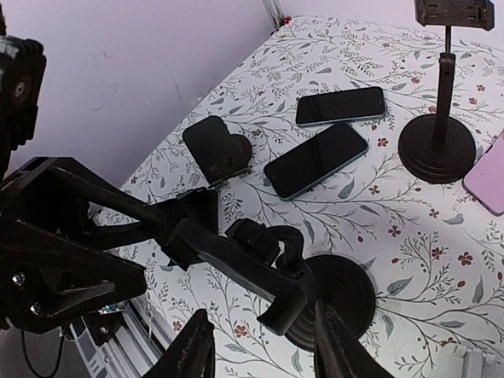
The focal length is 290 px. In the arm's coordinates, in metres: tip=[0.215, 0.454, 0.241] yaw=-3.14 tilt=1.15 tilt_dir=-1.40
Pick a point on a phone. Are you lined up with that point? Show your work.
Phone: at (308, 164)
Going straight down, the gripper lands at: (281, 327)
Gap right in the picture: about -0.010 m, ignoring height (the point only appears right of the landing spot because of the viewpoint)
Gap up in the picture: about 0.242 m
Picture right, in the arm's axes = (cos(yaw), sin(yaw)) = (cos(-3.14), sin(-3.14)) = (-1.000, -0.002)
Picture up, in the arm's axes = (-sin(yaw), cos(yaw)) = (0.002, -1.000)
Move = gap right * picture right + gap up * picture up = -0.010 * (-1.000, -0.002) + 0.242 * (0.002, -1.000) = (0.010, -0.242) m
Goal = tip + move = (0.215, 0.454) + (0.010, -0.242) = (0.225, 0.212) m
Distance to move = sqrt(0.010^2 + (-0.242)^2) = 0.242 m
Lined up (within 0.02 m)? 0.242 >= 0.02, so no
